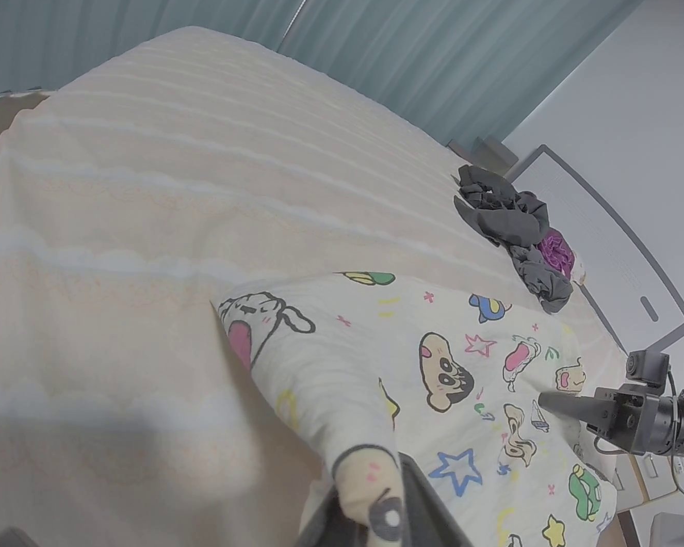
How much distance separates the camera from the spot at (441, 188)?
570 mm
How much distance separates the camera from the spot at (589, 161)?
1188 mm
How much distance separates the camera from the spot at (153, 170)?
177 mm
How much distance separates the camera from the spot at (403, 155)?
581 mm
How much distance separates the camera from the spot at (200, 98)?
295 mm
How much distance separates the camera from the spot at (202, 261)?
149 mm
